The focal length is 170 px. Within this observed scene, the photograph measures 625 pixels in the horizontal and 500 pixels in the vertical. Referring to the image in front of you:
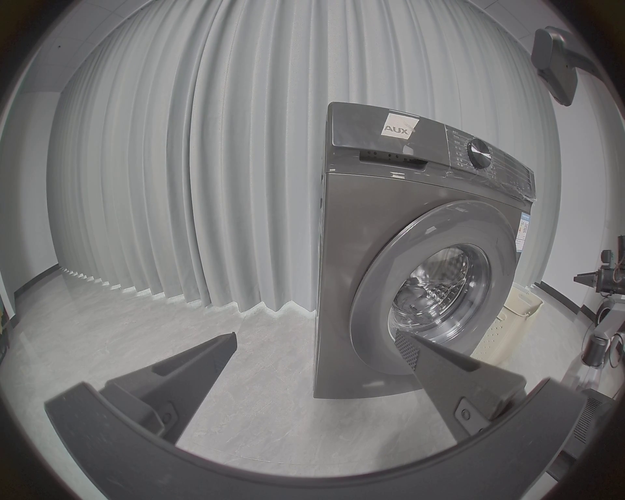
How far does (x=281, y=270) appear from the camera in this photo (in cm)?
91.2

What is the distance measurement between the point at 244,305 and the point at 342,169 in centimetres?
94.3

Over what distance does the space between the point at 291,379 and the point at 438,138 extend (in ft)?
2.81

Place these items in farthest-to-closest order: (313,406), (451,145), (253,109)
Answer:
1. (253,109)
2. (313,406)
3. (451,145)

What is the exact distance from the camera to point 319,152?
688 mm

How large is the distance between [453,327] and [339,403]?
46.9cm

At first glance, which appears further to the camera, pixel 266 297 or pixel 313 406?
pixel 266 297

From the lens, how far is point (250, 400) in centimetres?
47.3

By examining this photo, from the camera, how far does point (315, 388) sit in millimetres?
464

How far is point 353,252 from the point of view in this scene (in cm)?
29.9

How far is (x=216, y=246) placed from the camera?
33.87 inches

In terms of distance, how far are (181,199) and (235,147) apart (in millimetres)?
404

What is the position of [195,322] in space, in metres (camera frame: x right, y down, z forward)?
(-0.672, 0.420, 0.817)

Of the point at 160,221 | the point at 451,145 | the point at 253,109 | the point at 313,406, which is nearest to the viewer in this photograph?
the point at 451,145

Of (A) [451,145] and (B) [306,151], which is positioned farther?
(B) [306,151]

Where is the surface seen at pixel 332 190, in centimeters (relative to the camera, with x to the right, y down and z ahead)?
(3.3, -9.5, 26.5)

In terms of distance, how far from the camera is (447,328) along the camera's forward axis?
389 millimetres

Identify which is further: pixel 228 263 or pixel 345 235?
pixel 228 263

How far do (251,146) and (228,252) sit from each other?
542mm

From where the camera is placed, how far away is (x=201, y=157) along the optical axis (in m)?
0.67

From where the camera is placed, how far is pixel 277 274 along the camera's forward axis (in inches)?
35.45

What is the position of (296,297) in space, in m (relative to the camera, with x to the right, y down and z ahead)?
(-0.091, 0.280, 0.977)

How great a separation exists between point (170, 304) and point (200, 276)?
0.40 m
